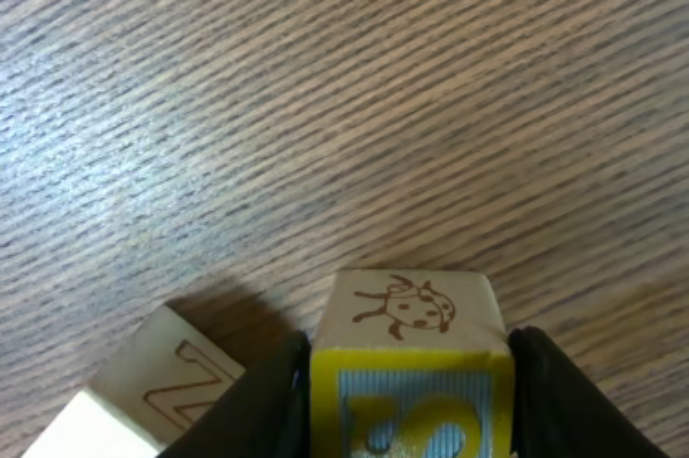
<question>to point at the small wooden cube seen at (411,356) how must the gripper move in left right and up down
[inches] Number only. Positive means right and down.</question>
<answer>(0.0, -0.3)</answer>
